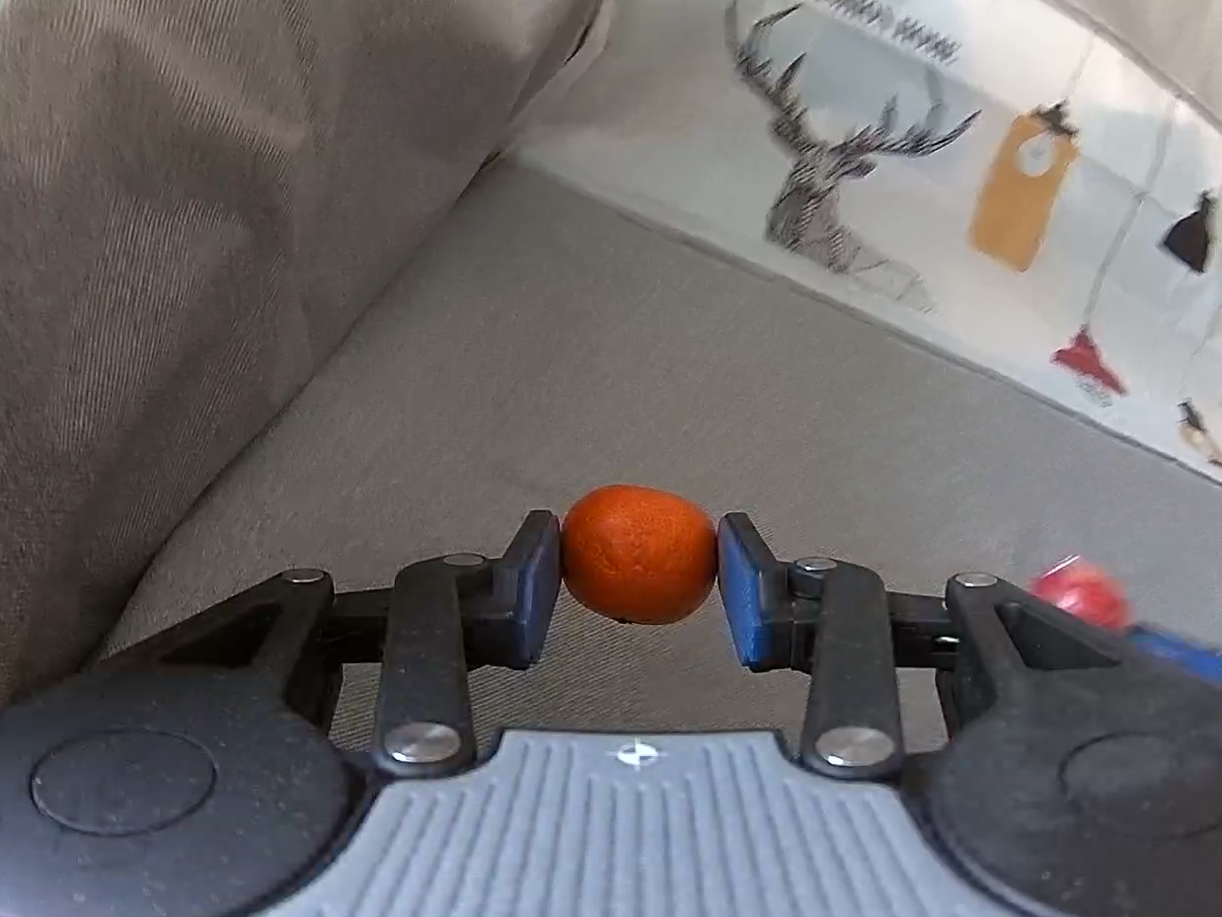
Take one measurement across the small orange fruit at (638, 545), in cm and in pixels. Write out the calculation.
Actual span ≈ 2.8 cm
Endpoints: (631, 621), (645, 488)
Span in pixels = sqrt((645 - 631)^2 + (621 - 488)^2) = 134 px
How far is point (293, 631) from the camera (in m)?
0.078
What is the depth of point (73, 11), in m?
0.090
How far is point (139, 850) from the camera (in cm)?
3.8
